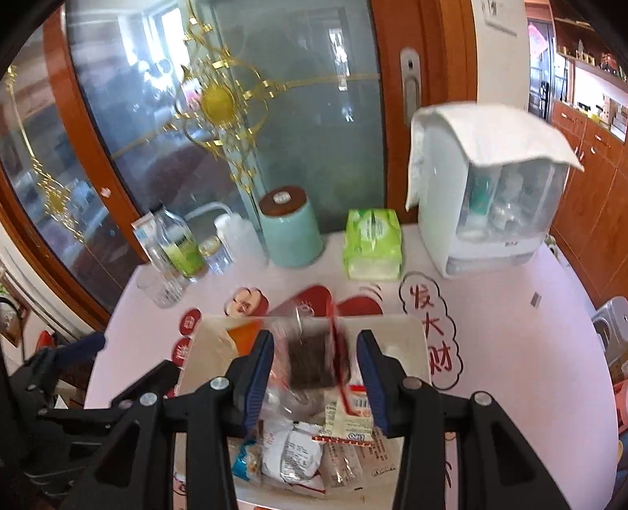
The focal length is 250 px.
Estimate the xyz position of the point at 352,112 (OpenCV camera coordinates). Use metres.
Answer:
(0.072, -0.266, 0.402)

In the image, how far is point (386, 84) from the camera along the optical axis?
348mm

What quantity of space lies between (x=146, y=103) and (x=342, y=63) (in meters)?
0.38

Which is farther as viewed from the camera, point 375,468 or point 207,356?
point 207,356

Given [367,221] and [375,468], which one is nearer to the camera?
[375,468]

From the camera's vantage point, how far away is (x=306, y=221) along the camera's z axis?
1.438 ft

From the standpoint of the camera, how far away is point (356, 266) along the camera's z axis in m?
0.43

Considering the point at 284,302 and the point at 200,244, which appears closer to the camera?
the point at 284,302

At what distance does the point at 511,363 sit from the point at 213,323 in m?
0.48

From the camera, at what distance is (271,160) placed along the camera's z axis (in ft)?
1.53

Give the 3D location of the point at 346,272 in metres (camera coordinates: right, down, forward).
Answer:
(0.061, 0.033, 0.463)

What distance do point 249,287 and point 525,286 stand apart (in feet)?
1.86

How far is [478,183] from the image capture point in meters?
0.33

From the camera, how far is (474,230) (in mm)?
329

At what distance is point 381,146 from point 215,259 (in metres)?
0.42

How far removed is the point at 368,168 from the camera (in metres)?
0.49

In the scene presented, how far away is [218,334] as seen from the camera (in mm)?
356
